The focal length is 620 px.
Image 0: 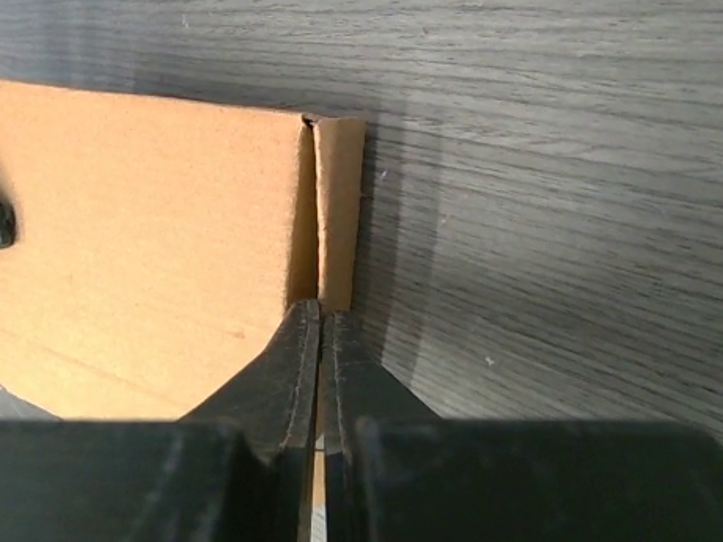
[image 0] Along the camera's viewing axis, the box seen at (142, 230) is 16 cm out.
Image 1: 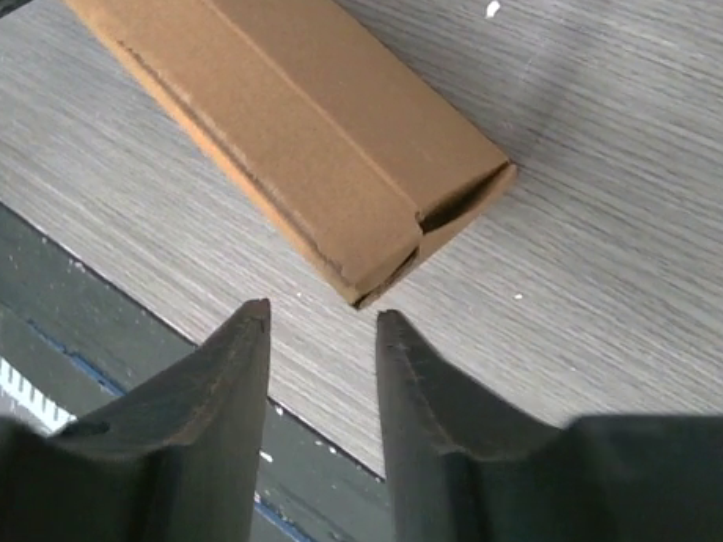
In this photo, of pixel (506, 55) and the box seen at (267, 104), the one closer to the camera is the box seen at (267, 104).
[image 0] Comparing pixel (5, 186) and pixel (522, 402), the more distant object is pixel (5, 186).
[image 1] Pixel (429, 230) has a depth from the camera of 15 cm.
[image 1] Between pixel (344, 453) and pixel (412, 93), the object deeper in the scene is pixel (344, 453).
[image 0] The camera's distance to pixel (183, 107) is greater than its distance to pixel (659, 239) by 3 cm.
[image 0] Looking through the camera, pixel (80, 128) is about 17 cm away.
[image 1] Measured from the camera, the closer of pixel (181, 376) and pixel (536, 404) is pixel (181, 376).
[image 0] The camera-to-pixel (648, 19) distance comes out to 11 cm.
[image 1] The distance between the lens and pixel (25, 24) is 29 cm.
